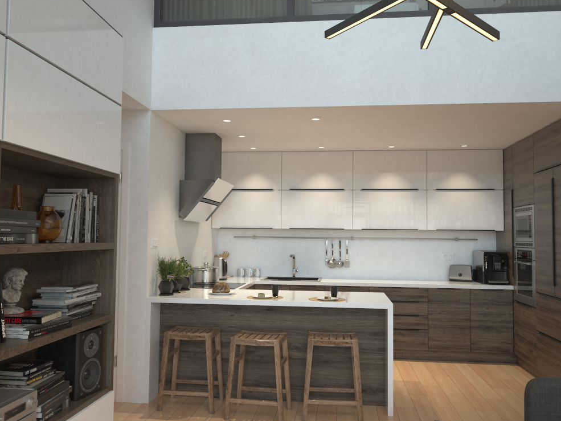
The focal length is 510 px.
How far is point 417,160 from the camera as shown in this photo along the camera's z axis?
598 cm

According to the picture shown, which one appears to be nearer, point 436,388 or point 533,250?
point 436,388

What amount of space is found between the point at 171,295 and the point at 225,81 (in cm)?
184

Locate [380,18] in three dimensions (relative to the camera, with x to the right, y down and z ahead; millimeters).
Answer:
(793, -1527, 4023)

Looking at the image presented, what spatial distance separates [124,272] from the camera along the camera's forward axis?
13.6 ft

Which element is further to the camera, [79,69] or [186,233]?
[186,233]

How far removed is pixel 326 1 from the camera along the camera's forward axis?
4131 millimetres

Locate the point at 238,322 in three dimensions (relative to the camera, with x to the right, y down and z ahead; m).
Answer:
(-0.35, 0.94, 4.25)

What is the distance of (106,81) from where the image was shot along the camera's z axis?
2.66 meters

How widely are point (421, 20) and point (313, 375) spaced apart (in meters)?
2.98

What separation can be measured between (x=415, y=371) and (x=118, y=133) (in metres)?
3.89

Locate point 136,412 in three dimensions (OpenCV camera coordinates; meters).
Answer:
(-1.10, 1.55, 3.86)

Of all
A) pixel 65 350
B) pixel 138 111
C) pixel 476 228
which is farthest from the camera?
pixel 476 228

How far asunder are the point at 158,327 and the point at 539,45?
12.4 ft

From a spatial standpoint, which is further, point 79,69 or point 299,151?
point 299,151

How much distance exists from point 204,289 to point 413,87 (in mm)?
2586

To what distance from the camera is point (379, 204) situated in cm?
600

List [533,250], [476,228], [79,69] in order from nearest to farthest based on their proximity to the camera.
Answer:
[79,69] < [533,250] < [476,228]

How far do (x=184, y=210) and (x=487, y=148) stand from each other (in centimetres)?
353

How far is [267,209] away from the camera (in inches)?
242

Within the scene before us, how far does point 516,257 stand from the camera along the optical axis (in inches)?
213

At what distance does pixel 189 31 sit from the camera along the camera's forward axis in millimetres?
4204

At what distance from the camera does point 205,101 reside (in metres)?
4.15
